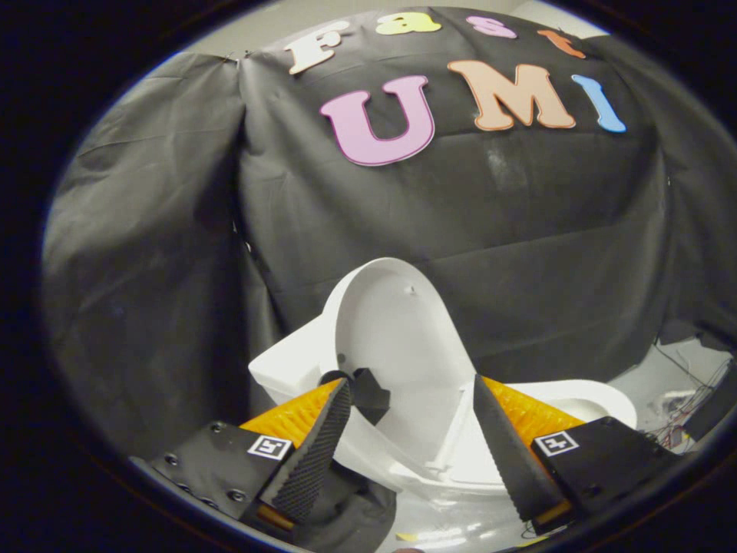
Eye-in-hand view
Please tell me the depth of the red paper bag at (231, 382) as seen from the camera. Not in the image
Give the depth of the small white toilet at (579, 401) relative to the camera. Roughly 310 mm
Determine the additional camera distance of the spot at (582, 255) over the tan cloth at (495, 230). Tan cloth not found
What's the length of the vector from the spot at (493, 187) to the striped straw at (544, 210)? Not in view
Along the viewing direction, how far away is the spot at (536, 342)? Roughly 632 mm
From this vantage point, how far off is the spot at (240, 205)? Roughly 693 mm
